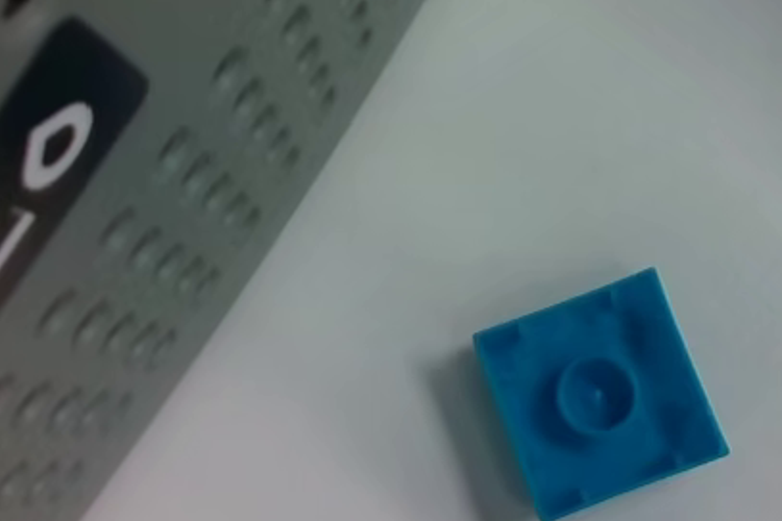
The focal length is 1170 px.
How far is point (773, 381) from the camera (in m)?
0.197
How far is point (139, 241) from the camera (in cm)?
12.9
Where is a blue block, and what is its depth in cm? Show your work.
Pixel: (600, 396)
Edge pixels: (565, 302), (635, 487)
Apparent span = sqrt((635 - 565)^2 + (487 - 302)^2) = 198 px
Real span ≈ 3.1 cm
Depth = focal length * real span / apparent span = 1170 * 3.1 / 198 = 18.3 cm
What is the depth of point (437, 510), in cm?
19.3
